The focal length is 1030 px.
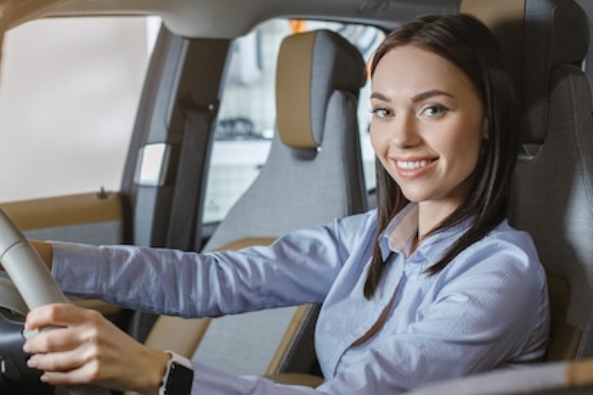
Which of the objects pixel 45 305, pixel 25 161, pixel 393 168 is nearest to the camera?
pixel 45 305

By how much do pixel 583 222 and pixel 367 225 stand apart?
1.34ft

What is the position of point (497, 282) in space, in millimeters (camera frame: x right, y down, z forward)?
(291, 123, 1522)

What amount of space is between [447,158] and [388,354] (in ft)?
1.17

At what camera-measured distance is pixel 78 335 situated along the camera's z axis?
3.99ft

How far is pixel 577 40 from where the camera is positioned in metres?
1.76

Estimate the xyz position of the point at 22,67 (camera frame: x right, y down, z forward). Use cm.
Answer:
(-99, -47, 369)

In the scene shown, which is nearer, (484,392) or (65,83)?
(484,392)

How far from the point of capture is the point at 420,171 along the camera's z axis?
164 centimetres

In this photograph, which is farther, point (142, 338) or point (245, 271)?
point (142, 338)

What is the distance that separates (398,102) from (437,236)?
227mm

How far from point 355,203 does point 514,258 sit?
0.98 meters

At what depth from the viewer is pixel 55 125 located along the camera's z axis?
402 centimetres

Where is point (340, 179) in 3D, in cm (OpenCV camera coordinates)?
(11, -4, 254)

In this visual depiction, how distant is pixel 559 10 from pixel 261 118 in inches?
145

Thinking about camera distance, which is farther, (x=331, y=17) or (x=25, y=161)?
(x=25, y=161)

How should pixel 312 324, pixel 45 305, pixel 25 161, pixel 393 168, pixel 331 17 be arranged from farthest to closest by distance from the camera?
pixel 25 161
pixel 331 17
pixel 312 324
pixel 393 168
pixel 45 305

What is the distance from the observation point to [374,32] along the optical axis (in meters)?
3.51

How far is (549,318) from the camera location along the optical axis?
1653mm

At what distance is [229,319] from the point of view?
264 centimetres

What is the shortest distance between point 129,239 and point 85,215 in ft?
0.64

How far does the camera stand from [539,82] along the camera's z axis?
69.5 inches

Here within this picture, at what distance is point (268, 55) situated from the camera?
4.96 m
